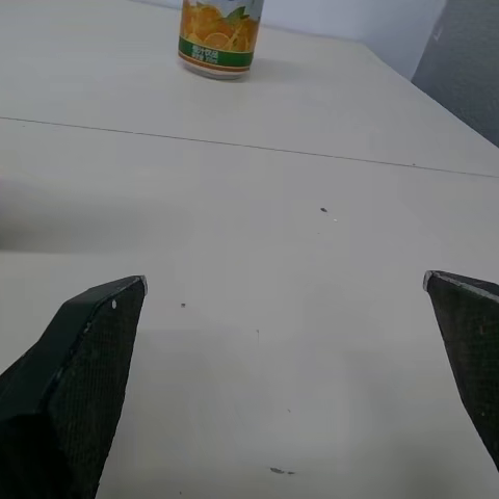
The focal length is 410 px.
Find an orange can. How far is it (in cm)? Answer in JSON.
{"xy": [219, 37], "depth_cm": 33.7}
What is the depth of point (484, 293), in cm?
7.9
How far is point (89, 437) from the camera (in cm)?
6.8
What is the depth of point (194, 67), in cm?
35.9
